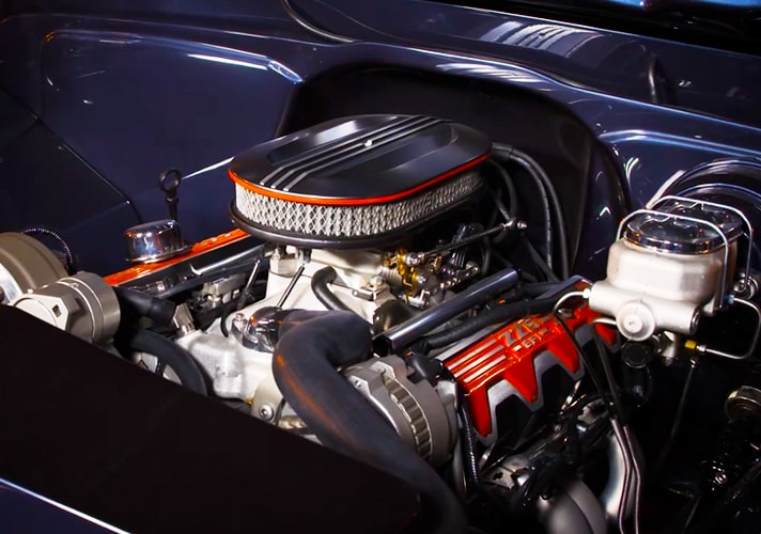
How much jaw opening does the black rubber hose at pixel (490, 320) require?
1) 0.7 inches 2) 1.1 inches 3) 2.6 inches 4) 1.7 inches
1)
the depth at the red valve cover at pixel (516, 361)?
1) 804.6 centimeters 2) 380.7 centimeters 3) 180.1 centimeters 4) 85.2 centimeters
3)
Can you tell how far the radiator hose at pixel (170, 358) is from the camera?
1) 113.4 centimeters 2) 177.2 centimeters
2)
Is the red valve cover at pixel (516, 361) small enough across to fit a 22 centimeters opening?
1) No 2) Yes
2)
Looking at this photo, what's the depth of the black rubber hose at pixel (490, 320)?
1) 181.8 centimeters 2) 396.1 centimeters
1)
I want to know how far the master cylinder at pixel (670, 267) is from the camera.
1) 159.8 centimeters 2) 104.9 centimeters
1)
